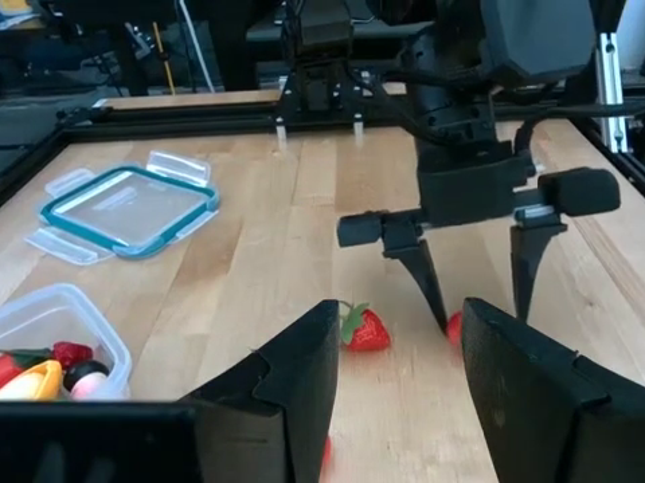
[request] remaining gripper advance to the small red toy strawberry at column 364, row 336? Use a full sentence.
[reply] Along the tool axis, the small red toy strawberry at column 364, row 336 sits beyond the tool tip by 0.169 meters.
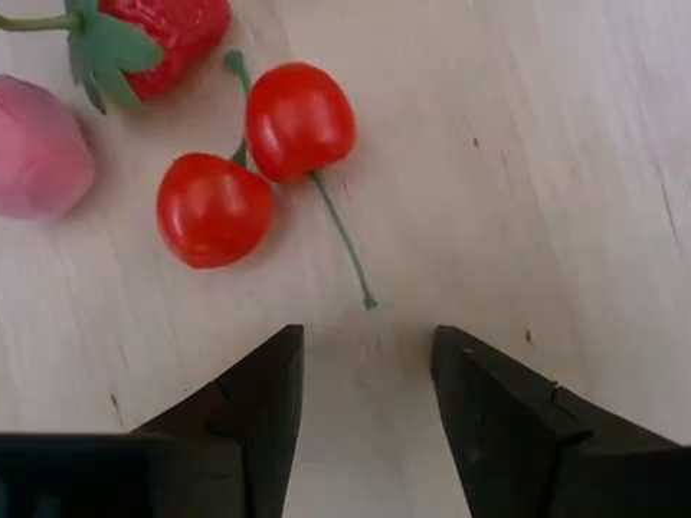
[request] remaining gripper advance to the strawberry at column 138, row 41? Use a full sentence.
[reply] Along the tool axis, the strawberry at column 138, row 41 sits beyond the tool tip by 0.007 meters.
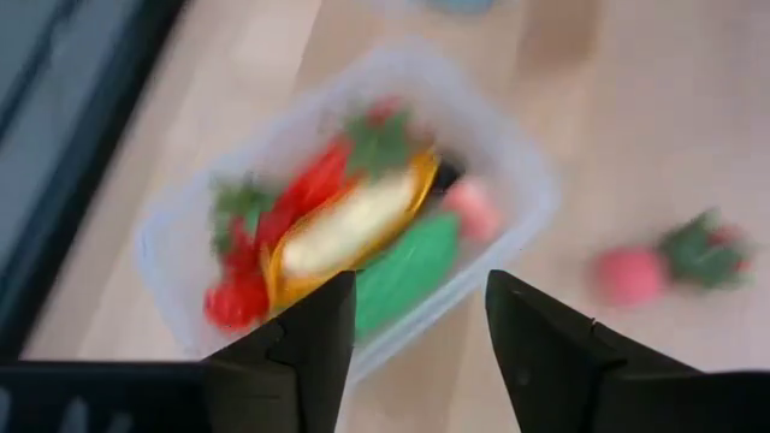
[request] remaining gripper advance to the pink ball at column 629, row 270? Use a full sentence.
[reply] Along the tool axis, the pink ball at column 629, row 270 sits beyond the tool tip by 0.069 meters.
